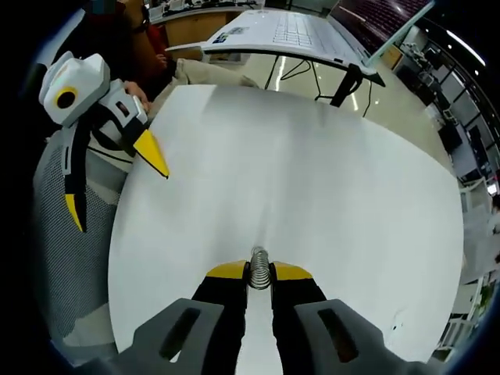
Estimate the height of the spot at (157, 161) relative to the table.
0.107 meters
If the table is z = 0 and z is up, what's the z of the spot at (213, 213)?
0.000 meters
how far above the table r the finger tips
0.090 meters
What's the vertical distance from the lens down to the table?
0.228 meters
